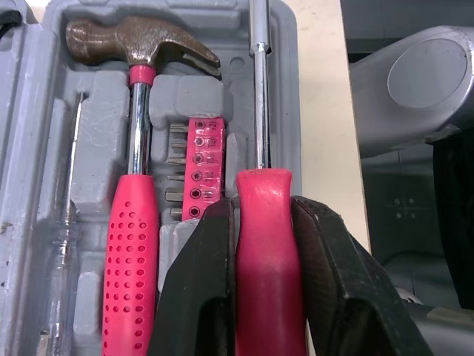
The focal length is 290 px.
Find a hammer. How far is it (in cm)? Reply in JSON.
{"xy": [136, 149], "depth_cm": 13.0}
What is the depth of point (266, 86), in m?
0.113
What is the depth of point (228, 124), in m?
0.138
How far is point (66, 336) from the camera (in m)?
0.117
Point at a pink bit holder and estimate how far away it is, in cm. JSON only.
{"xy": [201, 167], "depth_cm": 12.8}
